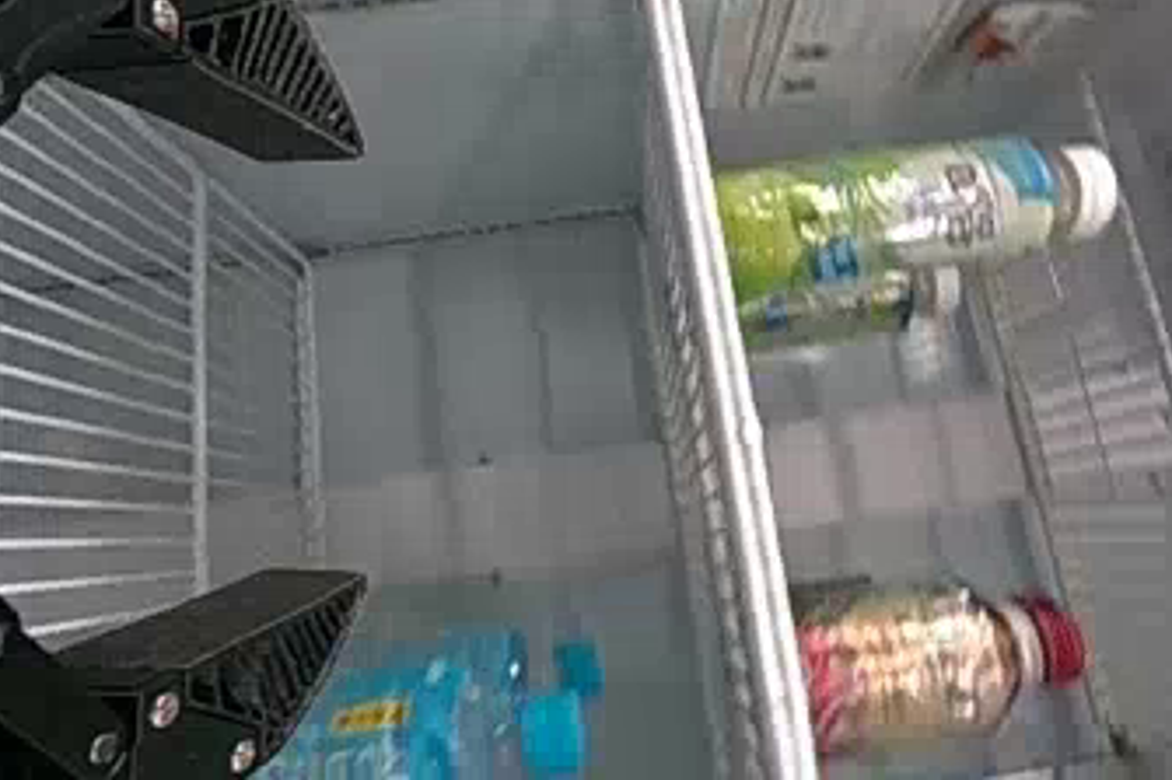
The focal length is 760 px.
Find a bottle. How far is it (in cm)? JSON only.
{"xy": [925, 655], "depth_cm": 29.7}
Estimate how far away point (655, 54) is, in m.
0.302
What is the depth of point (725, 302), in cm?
27.8
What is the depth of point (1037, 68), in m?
0.483
